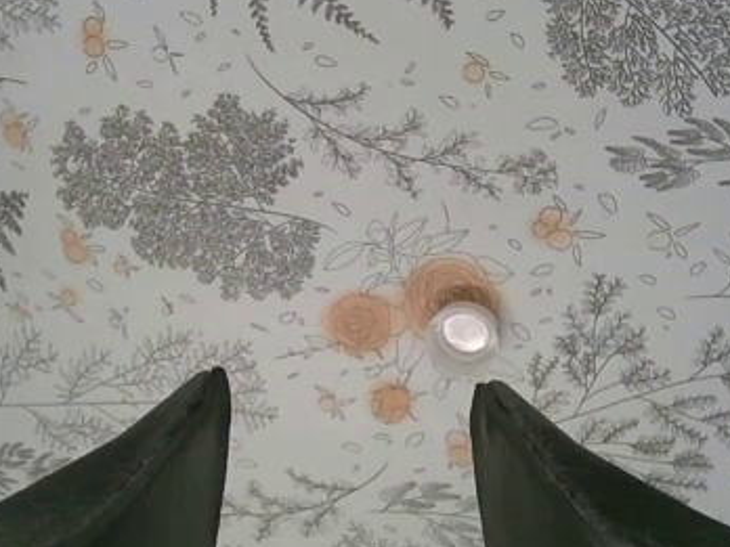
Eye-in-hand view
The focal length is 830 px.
please estimate depth for the surface at [649, 248]
I need it in centimetres.
31.4 cm
If you measured straight from the surface at [649, 248] to the cap at [464, 330] with a ruler, what would you get? I need it in centimetres.
8.0 cm
what depth is the cap at [464, 330] at
I need it in centimetres.
34.2 cm
how far away is the surface at [315, 317] from the camera in this shot
I need it in centimetres.
36.3 cm
